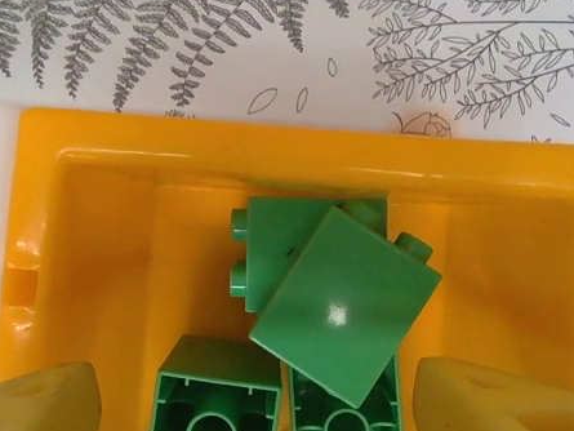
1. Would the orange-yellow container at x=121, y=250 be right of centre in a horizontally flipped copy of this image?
yes
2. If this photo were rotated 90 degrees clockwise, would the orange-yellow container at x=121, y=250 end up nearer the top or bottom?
top
